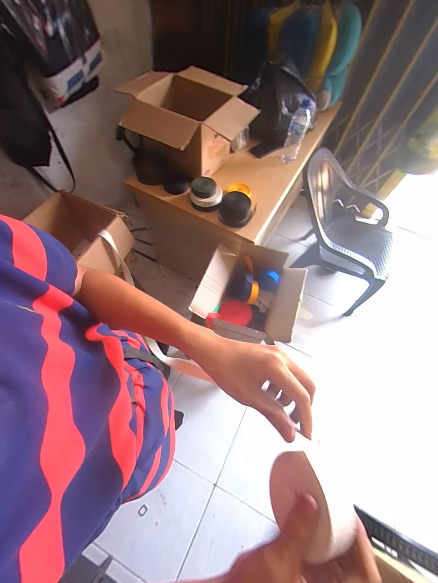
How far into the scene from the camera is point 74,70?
97.6 cm

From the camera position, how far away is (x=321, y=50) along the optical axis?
3.377 ft

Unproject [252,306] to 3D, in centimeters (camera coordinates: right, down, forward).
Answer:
(13.3, 6.0, 93.8)

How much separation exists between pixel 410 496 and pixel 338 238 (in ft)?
4.538

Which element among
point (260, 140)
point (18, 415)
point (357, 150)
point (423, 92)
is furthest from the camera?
point (357, 150)

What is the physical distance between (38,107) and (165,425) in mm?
1208

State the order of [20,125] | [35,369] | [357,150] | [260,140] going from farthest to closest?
[357,150] > [260,140] > [20,125] > [35,369]

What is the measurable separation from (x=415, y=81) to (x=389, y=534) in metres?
1.952

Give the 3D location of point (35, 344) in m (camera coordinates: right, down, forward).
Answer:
(-0.170, 0.049, 0.215)

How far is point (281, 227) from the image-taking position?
6.228 ft

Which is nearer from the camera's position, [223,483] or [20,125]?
[20,125]

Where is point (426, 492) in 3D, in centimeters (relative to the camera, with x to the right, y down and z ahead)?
(98.8, 96.0, 111.6)

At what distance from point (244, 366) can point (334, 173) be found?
1.508 m

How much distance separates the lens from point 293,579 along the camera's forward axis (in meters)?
0.168

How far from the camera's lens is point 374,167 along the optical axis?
1605 mm

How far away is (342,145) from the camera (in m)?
1.597

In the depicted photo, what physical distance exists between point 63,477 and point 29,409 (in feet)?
0.221

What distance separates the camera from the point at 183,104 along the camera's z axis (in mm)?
966

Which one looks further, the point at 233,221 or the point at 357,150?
the point at 357,150

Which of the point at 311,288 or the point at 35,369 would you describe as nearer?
the point at 35,369

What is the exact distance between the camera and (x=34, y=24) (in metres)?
0.778

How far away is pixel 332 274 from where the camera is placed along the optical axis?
1.617 metres

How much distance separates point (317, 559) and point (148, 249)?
1.736m
